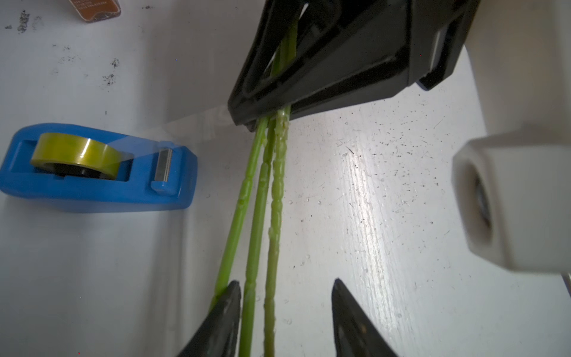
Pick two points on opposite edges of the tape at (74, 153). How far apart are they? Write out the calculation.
Real size ≈ 2.7 cm
Opposite edges: (73, 176), (81, 136)
Apparent size = sqrt((81 - 73)^2 + (176 - 136)^2) = 41 px
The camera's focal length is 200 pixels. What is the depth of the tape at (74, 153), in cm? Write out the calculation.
Depth = focal length * real size / apparent size = 200 * 2.7 / 41 = 13.2 cm
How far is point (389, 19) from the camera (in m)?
0.061
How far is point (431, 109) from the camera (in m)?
0.252
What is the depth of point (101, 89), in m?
0.212
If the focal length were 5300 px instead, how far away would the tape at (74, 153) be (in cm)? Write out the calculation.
Depth = focal length * real size / apparent size = 5300 * 2.7 / 41 = 349.0 cm
